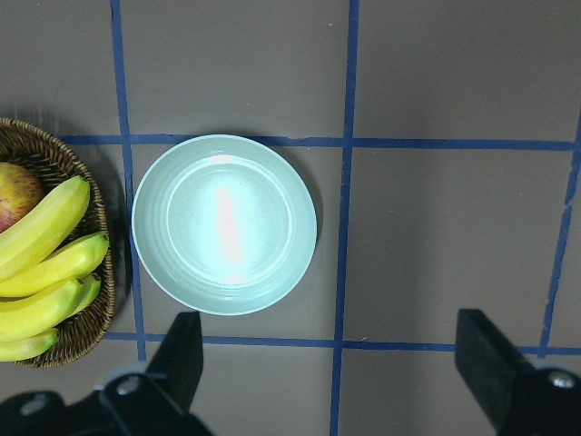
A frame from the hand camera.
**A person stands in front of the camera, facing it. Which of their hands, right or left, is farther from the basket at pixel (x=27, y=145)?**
left

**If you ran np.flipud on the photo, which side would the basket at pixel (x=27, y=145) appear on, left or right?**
left

